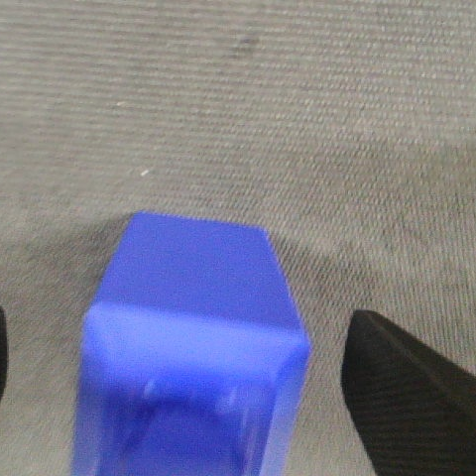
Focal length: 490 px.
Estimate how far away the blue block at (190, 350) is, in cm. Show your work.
Physical span ≈ 4.5 cm
Opposite edges: (83, 342), (306, 359)
Span in pixels = √((306 - 83)² + (359 - 342)²) = 224 px
Depth = focal length × physical span / span in pixels = 490 × 4.5 / 224 = 9.8 cm
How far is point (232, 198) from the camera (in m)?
0.173
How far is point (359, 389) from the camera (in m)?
0.108
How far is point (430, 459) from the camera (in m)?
0.081
